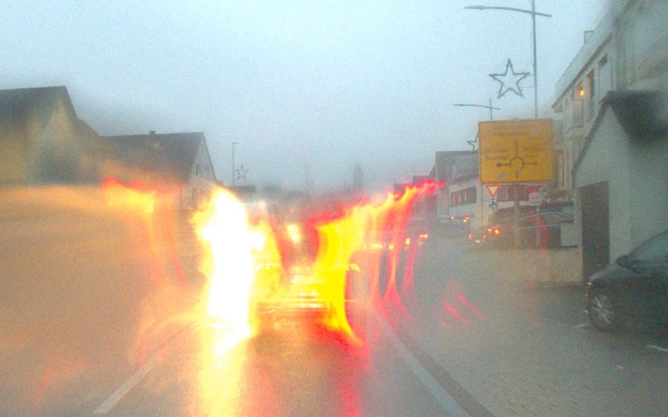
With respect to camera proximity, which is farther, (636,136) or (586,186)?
(586,186)

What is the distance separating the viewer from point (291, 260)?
13067mm

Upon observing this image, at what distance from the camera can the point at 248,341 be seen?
13061mm

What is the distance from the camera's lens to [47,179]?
2689 inches

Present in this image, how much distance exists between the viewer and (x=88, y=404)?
8.30 metres

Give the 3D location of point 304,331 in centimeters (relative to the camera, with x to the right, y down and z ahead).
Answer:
(-41, 167, 1296)

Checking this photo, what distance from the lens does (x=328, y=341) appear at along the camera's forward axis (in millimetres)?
13016

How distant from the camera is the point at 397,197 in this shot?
2332 cm

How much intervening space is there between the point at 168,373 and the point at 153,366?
566 millimetres

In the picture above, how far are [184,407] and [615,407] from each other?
379cm

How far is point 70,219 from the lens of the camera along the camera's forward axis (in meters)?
56.5

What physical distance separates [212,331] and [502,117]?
37.1ft

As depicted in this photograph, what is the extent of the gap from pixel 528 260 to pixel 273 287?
10.9m

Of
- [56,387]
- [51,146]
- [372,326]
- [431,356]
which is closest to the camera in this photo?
[56,387]

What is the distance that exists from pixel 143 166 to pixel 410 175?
4173cm

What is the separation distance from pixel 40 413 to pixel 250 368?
10.1 feet

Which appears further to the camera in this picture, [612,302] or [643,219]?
[643,219]

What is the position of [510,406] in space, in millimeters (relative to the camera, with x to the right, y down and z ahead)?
(1560, 1683, 8245)

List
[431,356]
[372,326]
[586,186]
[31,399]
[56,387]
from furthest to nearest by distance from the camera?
[586,186], [372,326], [431,356], [56,387], [31,399]

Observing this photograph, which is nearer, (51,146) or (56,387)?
(56,387)

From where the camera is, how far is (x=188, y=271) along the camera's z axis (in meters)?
32.9

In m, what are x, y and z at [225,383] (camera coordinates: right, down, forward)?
(-1.14, 1.76, 9.55)

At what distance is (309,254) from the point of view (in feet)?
42.9
